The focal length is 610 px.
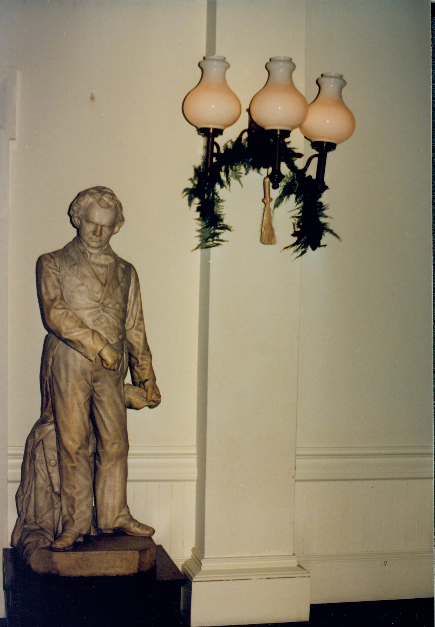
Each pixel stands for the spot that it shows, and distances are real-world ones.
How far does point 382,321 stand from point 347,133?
0.92 meters

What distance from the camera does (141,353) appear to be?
7.74 feet

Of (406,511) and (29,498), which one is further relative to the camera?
(406,511)

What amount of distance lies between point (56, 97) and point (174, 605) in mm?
1998

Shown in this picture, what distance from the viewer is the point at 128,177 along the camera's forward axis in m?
2.55

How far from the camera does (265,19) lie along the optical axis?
246 centimetres

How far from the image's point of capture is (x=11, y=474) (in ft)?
8.02

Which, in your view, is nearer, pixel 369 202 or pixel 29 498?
pixel 29 498

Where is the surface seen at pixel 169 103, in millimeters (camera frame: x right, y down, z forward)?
(-205, -890, 2572)

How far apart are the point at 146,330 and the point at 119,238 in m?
0.40

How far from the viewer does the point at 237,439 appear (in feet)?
8.10

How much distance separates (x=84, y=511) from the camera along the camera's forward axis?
2.16 meters

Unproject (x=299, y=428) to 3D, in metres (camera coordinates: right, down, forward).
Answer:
(0.37, 0.52, 2.71)

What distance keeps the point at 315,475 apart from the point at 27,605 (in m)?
1.30

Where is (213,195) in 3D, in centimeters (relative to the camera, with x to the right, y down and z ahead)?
(-2, -48, 246)

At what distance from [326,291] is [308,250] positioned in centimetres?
20

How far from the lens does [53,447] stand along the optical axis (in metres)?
2.23

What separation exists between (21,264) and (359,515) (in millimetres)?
1841

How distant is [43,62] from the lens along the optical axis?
245 cm

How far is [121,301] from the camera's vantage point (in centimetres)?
225
